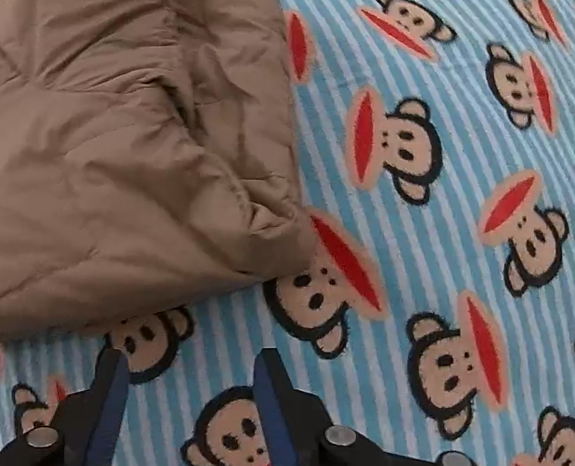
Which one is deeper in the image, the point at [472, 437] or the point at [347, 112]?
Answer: the point at [347, 112]
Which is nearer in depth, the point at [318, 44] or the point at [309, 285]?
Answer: the point at [309, 285]
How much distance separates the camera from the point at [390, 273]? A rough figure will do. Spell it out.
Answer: twenty-five centimetres
